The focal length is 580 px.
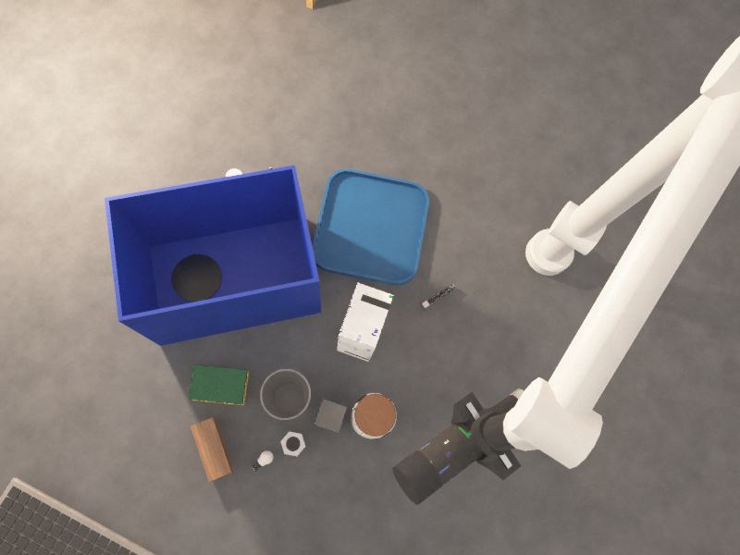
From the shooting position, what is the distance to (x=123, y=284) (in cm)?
88.8

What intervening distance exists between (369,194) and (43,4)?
82.2cm

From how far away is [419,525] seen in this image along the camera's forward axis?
100.4 centimetres

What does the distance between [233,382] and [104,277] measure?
0.323 m

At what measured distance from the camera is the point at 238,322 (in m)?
1.022

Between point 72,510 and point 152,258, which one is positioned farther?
point 152,258

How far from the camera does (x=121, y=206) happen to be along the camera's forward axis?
928 millimetres

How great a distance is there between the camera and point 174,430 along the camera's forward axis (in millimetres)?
1020

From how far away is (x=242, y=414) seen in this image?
40.78 inches

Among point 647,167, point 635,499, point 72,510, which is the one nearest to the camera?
point 647,167

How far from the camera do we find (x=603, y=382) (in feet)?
1.956

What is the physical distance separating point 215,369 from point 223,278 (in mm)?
176

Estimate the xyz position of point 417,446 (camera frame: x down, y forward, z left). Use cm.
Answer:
(30.4, 104.1, -8.6)

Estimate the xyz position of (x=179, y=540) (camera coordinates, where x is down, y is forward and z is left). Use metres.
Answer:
(0.442, 0.972, 0.319)

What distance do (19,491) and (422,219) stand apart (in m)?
0.857

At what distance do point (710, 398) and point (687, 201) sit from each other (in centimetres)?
70.4

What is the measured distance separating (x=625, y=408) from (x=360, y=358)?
508 millimetres

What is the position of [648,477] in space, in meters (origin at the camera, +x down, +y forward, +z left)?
(0.365, 1.054, -0.508)

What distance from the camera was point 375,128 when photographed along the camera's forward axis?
1216 mm

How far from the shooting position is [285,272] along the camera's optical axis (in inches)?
43.76

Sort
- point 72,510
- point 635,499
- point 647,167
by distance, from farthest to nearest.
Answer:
1. point 635,499
2. point 72,510
3. point 647,167

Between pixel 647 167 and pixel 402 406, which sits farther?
pixel 402 406
